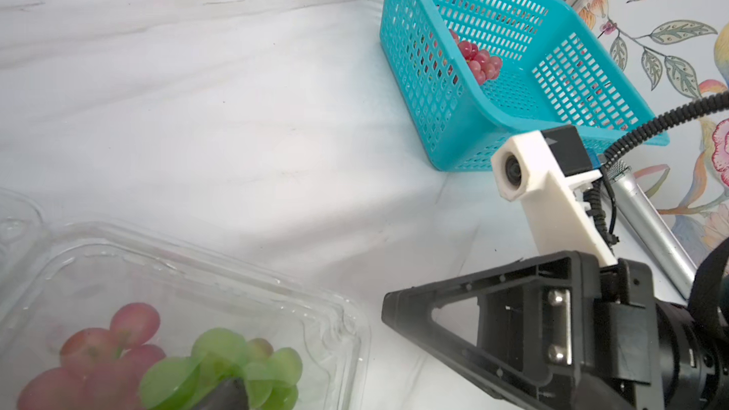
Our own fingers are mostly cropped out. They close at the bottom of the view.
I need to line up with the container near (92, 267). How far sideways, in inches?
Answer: 6.5 to the left
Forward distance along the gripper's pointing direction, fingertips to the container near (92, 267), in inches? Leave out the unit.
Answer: 3.2
